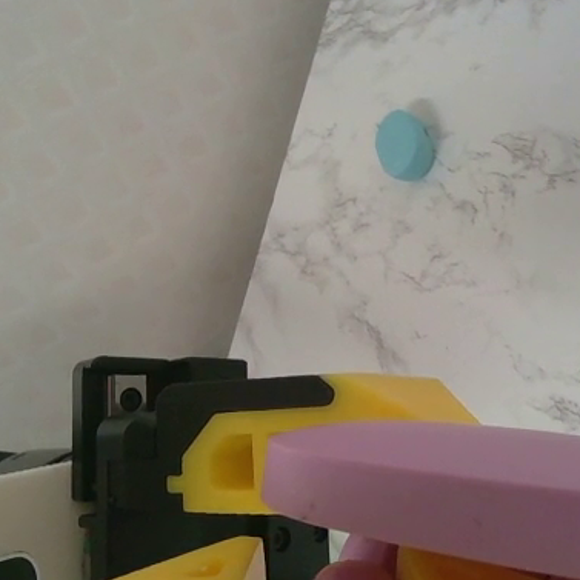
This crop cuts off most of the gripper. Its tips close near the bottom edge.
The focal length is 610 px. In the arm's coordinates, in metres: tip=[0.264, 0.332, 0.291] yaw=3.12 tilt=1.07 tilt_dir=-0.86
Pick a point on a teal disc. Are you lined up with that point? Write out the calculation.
Teal disc: at (405, 145)
Spot straight below the gripper: (331, 566)
Offset right in the image: about -0.214 m (as if seen from straight overhead; perspective puts the point's pixel right of the landing spot)
Offset up in the image: about 0.276 m
Image right, in the arm's axes = (cos(yaw), sin(yaw)) = (cos(3.12), sin(3.12)) = (-1.000, 0.022)
Image up, in the arm's axes = (-sin(yaw), cos(yaw)) = (-0.022, -1.000)
Move = offset right * image right + offset up * image up = -0.214 * (-1.000, 0.022) + 0.276 * (-0.022, -1.000) = (0.208, -0.281) m
New position = tip + move = (0.264, 0.332) + (0.208, -0.281) = (0.472, 0.051) m
Distance to move = sqrt(0.208^2 + (-0.281)^2) = 0.350 m
Lined up (within 0.02 m)? 0.350 >= 0.02, so no
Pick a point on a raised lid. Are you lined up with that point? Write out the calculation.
Raised lid: at (513, 500)
Spot straight below the gripper: (331, 566)
Offset right in the image: about 0.043 m
Offset up in the image: about 0.010 m
Image right, in the arm's axes = (cos(yaw), sin(yaw)) = (cos(3.12), sin(3.12)) = (-1.000, 0.022)
Image up, in the arm's axes = (-sin(yaw), cos(yaw)) = (-0.022, -1.000)
Move = offset right * image right + offset up * image up = 0.043 * (-1.000, 0.022) + 0.010 * (-0.022, -1.000) = (-0.043, -0.009) m
New position = tip + move = (0.264, 0.332) + (-0.043, -0.009) = (0.221, 0.323) m
Distance to move = sqrt((-0.043)^2 + (-0.009)^2) = 0.044 m
Lined up (within 0.02 m)? 0.044 >= 0.02, so no
